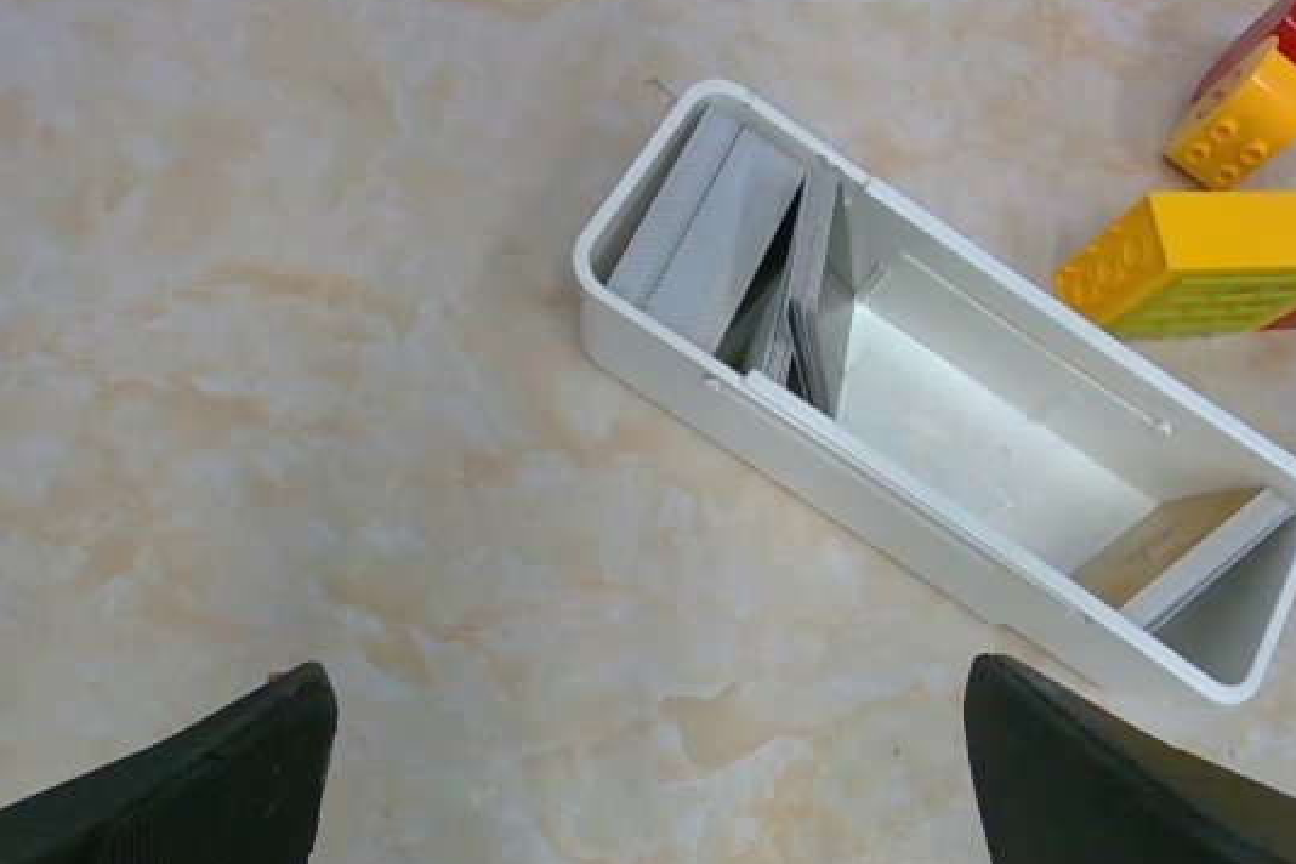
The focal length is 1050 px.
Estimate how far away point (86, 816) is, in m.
0.09
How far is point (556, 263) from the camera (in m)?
0.40
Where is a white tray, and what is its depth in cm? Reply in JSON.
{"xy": [1013, 438], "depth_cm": 41.8}
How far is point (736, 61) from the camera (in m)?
0.44
